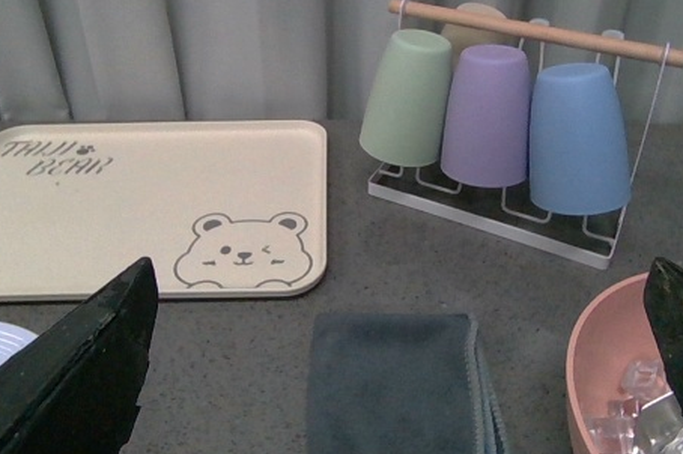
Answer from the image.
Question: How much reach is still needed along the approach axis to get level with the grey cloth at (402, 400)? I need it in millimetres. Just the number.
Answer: 174

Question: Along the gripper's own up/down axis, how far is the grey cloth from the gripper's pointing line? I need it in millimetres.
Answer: 270 down

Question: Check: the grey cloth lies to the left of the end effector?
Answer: no

